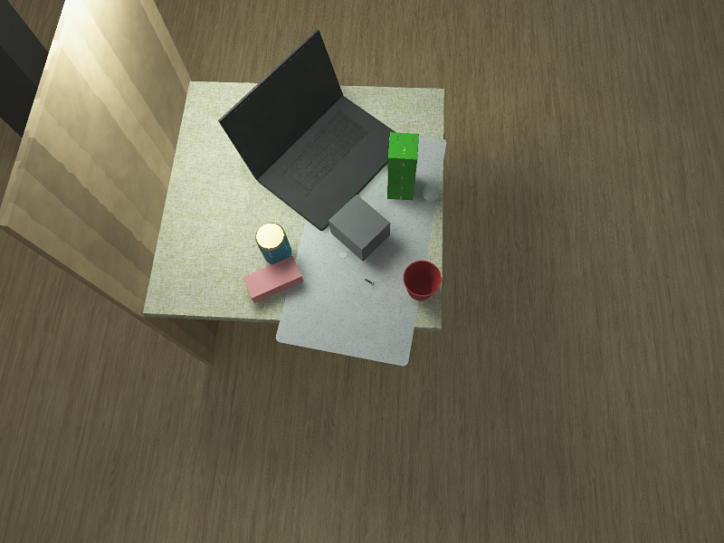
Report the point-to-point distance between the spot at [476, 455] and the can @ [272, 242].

1.04 meters.

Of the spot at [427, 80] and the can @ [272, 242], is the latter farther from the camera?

No.

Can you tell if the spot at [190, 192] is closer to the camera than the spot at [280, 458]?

Yes.

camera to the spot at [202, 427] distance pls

1.94 meters.

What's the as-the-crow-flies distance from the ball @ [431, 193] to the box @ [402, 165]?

0.16 meters.

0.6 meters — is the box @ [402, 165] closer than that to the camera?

No.

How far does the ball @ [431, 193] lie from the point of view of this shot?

1.47 meters.

